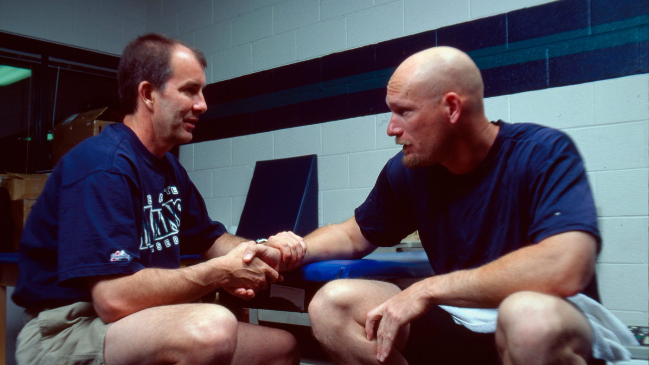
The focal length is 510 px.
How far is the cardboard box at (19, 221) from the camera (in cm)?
280.7
